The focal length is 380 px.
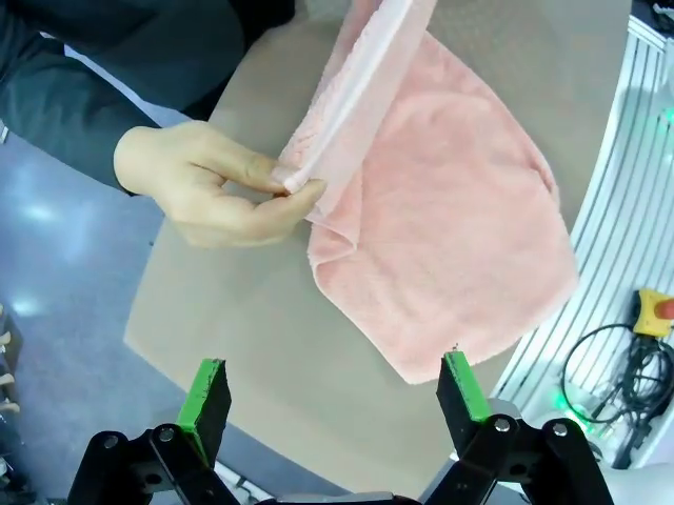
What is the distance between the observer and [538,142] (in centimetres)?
48.9

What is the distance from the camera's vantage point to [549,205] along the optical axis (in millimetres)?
469

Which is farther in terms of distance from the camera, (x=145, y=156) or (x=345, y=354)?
(x=345, y=354)

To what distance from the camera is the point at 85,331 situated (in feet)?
5.703

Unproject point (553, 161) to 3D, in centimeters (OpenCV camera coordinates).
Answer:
(31.9, -14.3, 48.4)

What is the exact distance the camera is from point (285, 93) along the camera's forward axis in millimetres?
571

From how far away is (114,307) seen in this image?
5.540ft

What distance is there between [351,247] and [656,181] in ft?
2.117

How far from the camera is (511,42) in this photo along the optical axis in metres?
0.494

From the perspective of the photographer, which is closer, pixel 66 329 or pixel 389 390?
pixel 389 390

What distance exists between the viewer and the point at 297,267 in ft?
1.852

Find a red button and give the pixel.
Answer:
[668,309]

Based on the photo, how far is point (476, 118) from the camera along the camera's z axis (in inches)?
19.98

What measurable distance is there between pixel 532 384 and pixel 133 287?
169.9 centimetres

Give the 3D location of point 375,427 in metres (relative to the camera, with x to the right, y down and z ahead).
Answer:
(0.060, 0.256, 0.537)

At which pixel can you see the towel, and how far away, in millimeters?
[454, 233], 515 millimeters

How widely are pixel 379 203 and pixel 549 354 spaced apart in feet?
1.407

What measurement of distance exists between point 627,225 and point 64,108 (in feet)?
2.925
